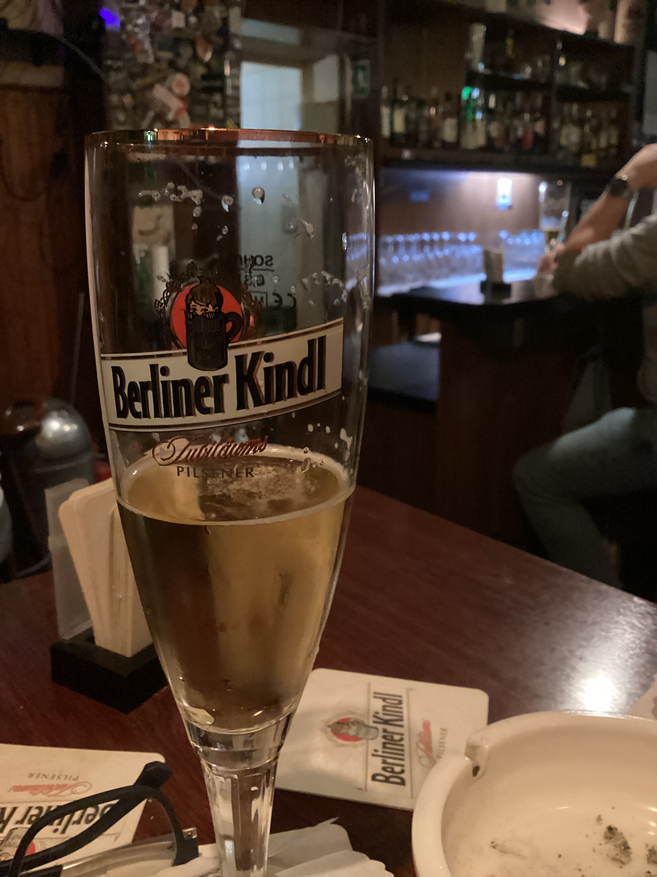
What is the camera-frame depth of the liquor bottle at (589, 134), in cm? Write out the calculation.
Edge pixels: (589, 107), (588, 167)
Actual size across the line of sight ≈ 33.9 cm
Size in the image = sqrt((589 - 588)^2 + (167 - 107)^2) = 60 px
Focal length ≈ 780 px
Depth = focal length * actual size / size in the image = 780 * 33.9 / 60 = 440.7 cm
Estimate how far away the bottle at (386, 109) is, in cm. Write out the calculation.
Edge pixels: (385, 85), (385, 139)
Actual size across the line of sight ≈ 26.4 cm
Size in the image = 139 - 85 = 54 px
Depth = focal length * actual size / size in the image = 780 * 26.4 / 54 = 381.3 cm
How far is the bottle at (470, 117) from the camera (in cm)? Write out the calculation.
Edge pixels: (470, 86), (466, 149)
Actual size across the line of sight ≈ 33.0 cm
Size in the image = sqrt((470 - 466)^2 + (149 - 86)^2) = 63 px
Depth = focal length * actual size / size in the image = 780 * 33.0 / 63 = 408.6 cm
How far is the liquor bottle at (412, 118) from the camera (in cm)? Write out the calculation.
Edge pixels: (411, 95), (411, 147)
Actual size across the line of sight ≈ 26.3 cm
Size in the image = 147 - 95 = 52 px
Depth = focal length * actual size / size in the image = 780 * 26.3 / 52 = 394.5 cm
